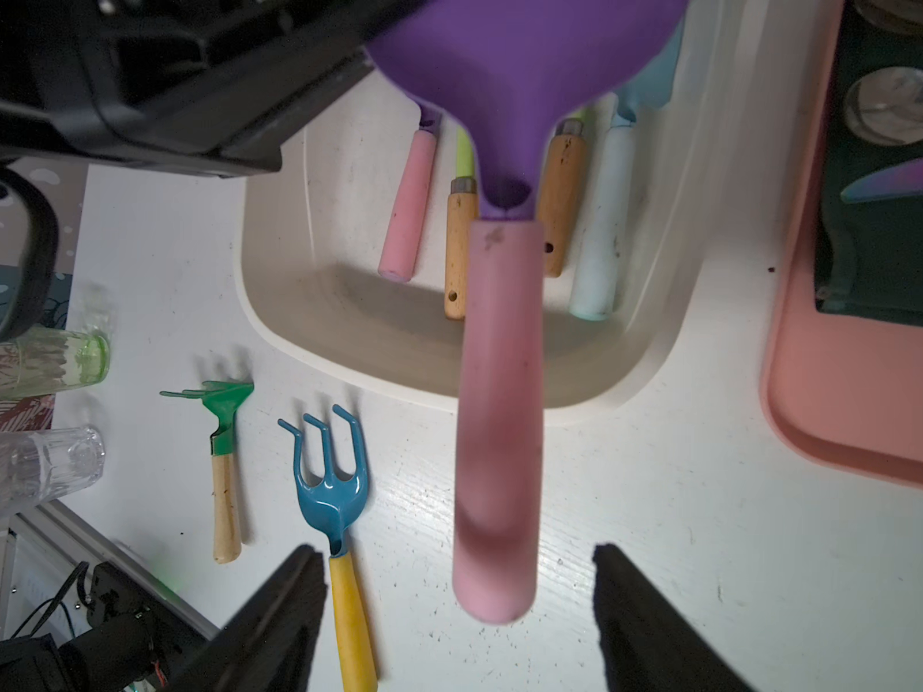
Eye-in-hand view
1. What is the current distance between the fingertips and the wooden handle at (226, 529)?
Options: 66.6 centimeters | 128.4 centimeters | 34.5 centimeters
34.5 centimeters
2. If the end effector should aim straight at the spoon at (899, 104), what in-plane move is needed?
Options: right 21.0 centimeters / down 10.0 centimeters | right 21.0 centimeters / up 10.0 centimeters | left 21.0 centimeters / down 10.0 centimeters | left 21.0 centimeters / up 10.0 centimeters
right 21.0 centimeters / up 10.0 centimeters
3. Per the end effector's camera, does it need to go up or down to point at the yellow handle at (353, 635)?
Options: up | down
down
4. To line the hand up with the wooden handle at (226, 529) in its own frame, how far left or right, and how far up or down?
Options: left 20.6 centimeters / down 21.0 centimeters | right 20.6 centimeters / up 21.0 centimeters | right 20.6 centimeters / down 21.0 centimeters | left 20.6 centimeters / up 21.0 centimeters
left 20.6 centimeters / down 21.0 centimeters
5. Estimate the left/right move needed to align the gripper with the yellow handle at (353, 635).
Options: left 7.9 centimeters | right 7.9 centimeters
left 7.9 centimeters
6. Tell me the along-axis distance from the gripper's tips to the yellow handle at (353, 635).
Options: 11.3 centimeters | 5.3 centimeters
11.3 centimeters
